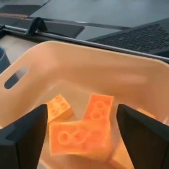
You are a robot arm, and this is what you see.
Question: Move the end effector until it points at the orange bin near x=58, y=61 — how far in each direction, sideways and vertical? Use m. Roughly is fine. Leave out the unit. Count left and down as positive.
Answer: 0.03, 0.00

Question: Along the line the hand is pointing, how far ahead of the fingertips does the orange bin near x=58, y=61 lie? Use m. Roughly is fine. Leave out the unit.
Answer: 0.15

